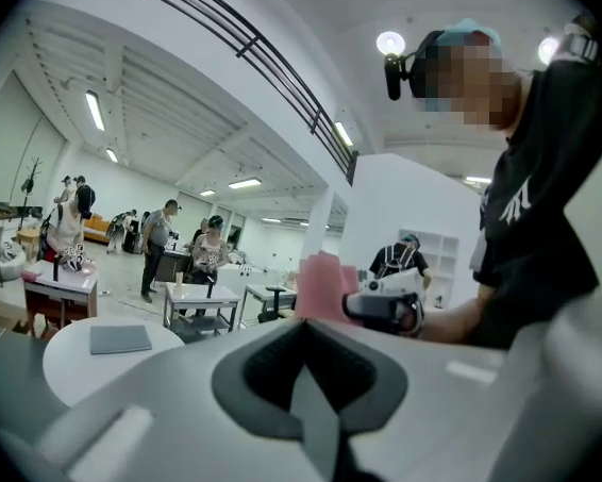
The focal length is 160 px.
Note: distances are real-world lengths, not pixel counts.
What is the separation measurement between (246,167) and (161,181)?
4068 mm

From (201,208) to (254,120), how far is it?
5.560 meters

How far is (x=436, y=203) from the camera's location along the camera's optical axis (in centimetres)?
231.1

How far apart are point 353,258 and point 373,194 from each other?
1414mm

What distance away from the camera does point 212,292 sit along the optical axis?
1621mm

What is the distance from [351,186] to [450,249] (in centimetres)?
246.1

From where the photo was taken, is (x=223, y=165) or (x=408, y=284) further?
(x=223, y=165)

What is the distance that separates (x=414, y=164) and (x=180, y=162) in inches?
217.69

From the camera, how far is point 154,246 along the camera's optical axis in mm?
2186

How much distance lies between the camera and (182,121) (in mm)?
1859

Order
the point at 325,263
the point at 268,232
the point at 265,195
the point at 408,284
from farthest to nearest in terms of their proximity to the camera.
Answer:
the point at 268,232, the point at 265,195, the point at 408,284, the point at 325,263

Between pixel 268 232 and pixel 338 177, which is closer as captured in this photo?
pixel 338 177

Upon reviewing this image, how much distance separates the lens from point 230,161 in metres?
3.062

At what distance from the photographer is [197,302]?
1319 millimetres

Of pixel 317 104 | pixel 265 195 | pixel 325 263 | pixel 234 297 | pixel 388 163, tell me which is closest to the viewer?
pixel 325 263

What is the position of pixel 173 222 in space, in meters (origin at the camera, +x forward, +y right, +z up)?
(5.111, -4.814, 0.670)

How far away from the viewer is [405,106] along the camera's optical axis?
10.972 feet

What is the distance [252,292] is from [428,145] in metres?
6.751

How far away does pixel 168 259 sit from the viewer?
9.236 feet

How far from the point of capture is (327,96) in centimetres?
280.2

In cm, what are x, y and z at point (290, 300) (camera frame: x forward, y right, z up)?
(236.0, -15.4, -91.3)

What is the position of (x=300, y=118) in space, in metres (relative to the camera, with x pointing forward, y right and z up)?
(1.996, -0.008, 1.792)

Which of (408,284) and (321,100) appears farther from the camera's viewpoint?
(321,100)
